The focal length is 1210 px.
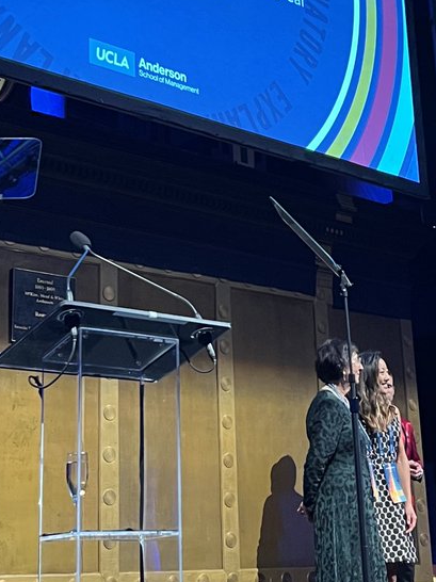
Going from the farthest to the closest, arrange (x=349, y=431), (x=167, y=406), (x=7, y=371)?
1. (x=7, y=371)
2. (x=349, y=431)
3. (x=167, y=406)

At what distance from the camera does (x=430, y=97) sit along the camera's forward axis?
7.01 metres

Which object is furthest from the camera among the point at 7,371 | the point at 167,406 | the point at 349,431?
the point at 7,371

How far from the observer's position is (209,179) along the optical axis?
5.91 meters

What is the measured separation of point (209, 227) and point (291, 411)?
3.38 ft

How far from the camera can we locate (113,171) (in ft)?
18.3

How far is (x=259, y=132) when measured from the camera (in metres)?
4.56

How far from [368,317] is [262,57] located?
237cm

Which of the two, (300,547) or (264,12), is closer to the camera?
(264,12)

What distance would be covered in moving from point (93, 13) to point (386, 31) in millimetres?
1679

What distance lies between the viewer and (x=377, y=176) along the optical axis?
16.5ft

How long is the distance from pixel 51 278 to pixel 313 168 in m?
1.24

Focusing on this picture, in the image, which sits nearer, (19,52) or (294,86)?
(19,52)

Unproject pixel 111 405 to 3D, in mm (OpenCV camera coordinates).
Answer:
(-458, 493, 5321)

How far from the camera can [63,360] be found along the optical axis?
9.47 ft

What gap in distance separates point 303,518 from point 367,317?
3.96ft

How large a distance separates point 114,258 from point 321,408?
1596 millimetres

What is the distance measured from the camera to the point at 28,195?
9.65 feet

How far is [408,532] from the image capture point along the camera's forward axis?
16.3 feet

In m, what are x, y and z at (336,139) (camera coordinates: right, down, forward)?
(0.48, -0.62, 4.89)

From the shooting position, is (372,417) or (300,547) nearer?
(372,417)

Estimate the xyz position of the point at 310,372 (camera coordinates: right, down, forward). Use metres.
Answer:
(0.48, 0.42, 6.32)

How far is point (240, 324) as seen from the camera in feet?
19.9
